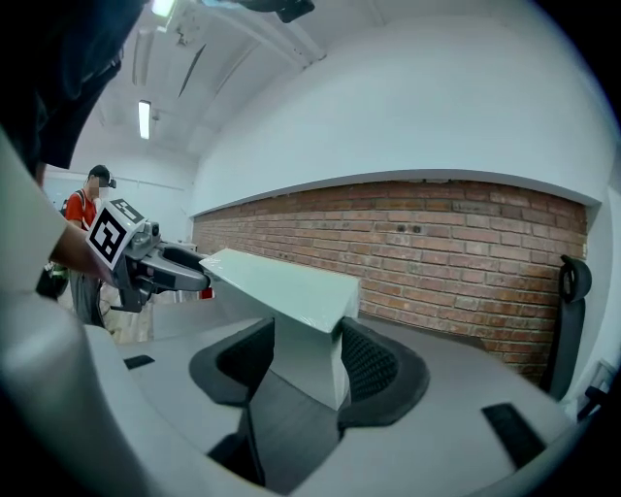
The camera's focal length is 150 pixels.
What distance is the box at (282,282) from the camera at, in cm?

10.0 centimetres from the camera.

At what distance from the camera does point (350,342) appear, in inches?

The camera is 2.4 inches from point (350,342).

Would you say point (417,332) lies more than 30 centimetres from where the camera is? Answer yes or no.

yes

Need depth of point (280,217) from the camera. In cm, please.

I'd estimate 112.2 centimetres.

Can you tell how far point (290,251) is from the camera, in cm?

It's 104.0 centimetres away.

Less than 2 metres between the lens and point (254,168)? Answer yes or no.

yes

